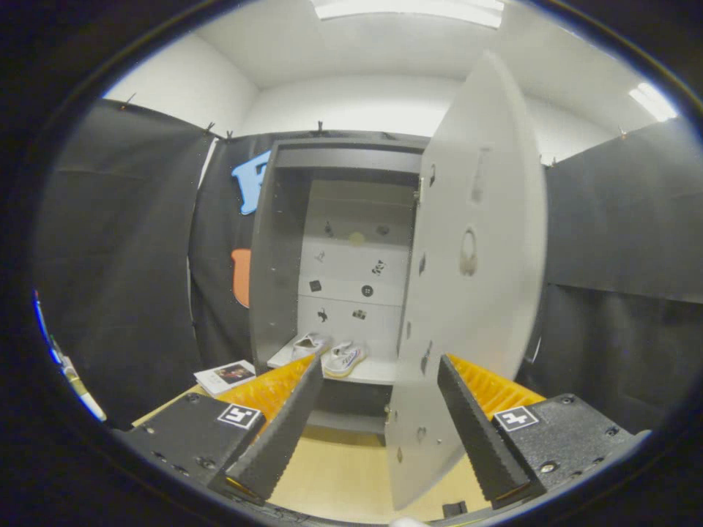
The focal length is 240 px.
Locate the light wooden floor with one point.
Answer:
[343,468]

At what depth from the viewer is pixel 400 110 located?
3.364 ft

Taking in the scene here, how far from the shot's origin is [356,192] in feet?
2.60

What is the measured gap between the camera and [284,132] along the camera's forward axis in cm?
106.1

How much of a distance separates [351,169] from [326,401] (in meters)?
0.78

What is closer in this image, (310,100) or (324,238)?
(324,238)

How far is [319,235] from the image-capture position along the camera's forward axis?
31.35 inches

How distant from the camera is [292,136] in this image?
1051 millimetres

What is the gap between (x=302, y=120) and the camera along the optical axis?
1110 millimetres

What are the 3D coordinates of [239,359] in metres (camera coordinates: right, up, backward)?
(-0.577, -0.540, -0.987)

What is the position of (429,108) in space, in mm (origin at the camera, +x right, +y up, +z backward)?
(405, 1018, -1000)

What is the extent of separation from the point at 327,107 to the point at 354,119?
23.4 cm

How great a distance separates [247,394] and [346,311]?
0.69m

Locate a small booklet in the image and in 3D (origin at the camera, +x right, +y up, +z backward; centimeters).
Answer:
(225, 376), at (-48.5, -47.3, -68.6)

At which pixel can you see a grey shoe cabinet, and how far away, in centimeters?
(277, 241), 61.4 centimeters

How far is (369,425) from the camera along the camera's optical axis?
0.52 meters

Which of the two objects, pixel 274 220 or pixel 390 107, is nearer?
pixel 274 220

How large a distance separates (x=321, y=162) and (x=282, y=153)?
11.3cm

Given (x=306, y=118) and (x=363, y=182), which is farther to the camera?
(x=306, y=118)

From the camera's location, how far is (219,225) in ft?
3.43
